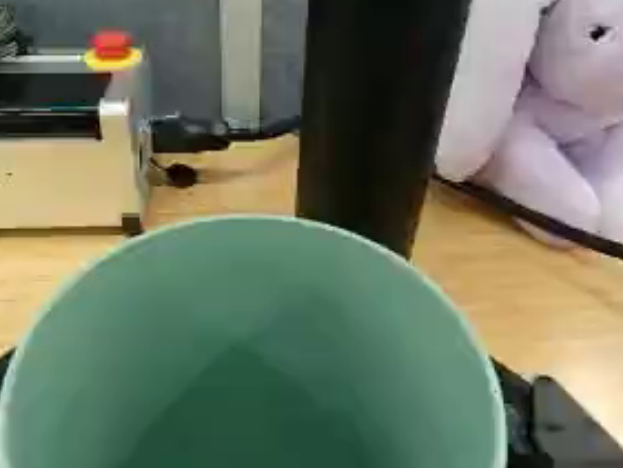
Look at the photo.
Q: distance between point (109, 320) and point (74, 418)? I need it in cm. 2.4 cm
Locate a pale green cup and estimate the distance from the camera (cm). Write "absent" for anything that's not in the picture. (251, 438), 16.9 cm
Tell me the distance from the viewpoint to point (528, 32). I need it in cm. 35.6 cm
